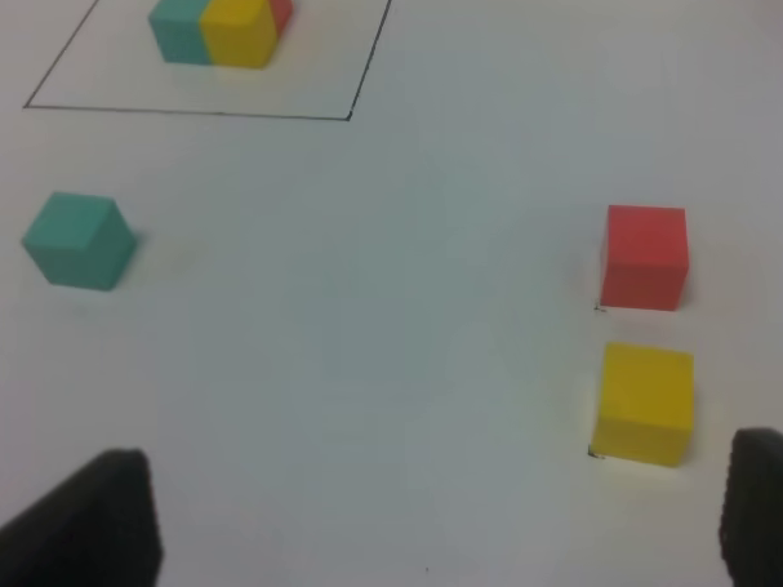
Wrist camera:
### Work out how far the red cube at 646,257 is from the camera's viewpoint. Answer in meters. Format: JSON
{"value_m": 0.405}

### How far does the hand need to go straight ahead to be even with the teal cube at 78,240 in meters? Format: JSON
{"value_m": 0.325}

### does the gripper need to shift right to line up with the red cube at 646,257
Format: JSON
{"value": true}

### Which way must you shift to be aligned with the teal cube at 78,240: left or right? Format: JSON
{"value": "left"}

